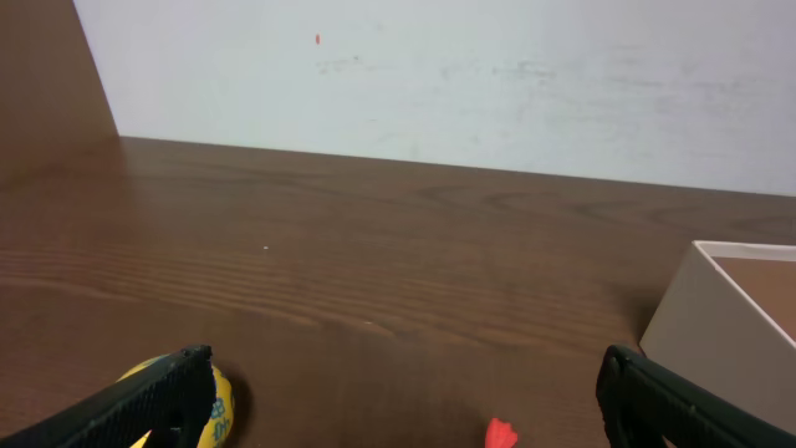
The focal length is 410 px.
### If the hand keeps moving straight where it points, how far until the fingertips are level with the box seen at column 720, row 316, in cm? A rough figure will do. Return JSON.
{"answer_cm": 12}

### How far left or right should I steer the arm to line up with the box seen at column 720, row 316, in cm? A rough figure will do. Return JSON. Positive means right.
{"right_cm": 19}

